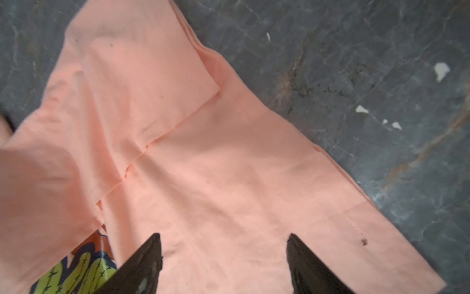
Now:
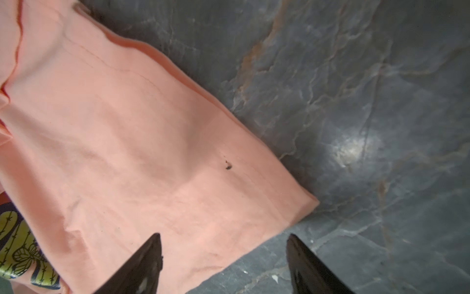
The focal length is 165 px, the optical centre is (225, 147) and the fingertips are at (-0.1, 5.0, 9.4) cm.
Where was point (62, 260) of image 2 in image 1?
out of view
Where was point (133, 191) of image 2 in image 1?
[257, 251]
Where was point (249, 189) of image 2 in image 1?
[379, 264]
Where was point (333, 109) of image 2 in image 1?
[457, 215]
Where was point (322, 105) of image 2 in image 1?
[449, 211]
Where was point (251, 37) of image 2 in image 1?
[400, 158]
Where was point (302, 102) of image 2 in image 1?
[433, 206]
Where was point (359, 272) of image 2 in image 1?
out of view
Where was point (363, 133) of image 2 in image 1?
out of view
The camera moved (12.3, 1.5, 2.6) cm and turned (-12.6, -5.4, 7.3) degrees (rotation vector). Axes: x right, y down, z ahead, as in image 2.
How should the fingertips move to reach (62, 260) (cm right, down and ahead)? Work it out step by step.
Same point in image 1: out of view, so can't triangulate
Depth by eye ≈ 18.4 cm
Right of the camera ≈ -18.3 cm
Down from the camera ≈ 11.9 cm
Offset = (right, down, depth) − fingertips = (-18.3, 11.9, 18.4) − (-0.1, 5.0, 9.4) = (-18.2, 6.9, 9.0) cm
Between the fingers? no
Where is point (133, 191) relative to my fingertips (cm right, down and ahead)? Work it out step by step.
Same point in image 1: (257, 251)
Lens distortion: small
With the camera's turn undone = (257, 251) rotated by (12.6, 5.4, -7.3) degrees = (279, 202)
Shift in x = 279 − 133 = 146 px
Pixels from centre = 279 − 225 = 54 px
Depth = (focal length × move right − pixels from centre × move ahead) / shift = (165 × 12.3 − 54 × 2.6) / 146 = (2029.5 − 140.4) / 146 = 1889.1 / 146 = 12.9 cm
Right of the camera = (x − centre x) × depth / focal length = (133 − 225) × 12.9 / 165 = -7.2 cm
Down from the camera = (y − centre y) × depth / focal length = (191 − 147) × 12.9 / 165 = 3.4 cm
Offset = (right, down, depth) − fingertips = (-7.2, 3.4, 12.9) − (-0.1, 5.0, 9.4) = (-7.1, -1.6, 3.5) cm
Between the fingers? no
